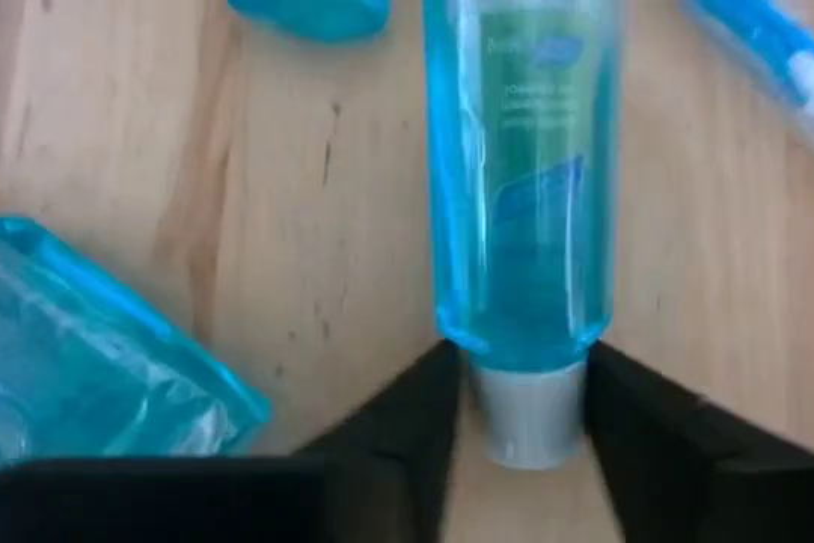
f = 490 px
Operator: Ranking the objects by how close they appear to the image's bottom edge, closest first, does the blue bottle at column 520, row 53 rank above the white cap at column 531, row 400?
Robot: No
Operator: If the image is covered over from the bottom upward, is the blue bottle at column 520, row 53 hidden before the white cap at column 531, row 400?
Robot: No
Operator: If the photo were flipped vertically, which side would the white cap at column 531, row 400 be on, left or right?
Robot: Right
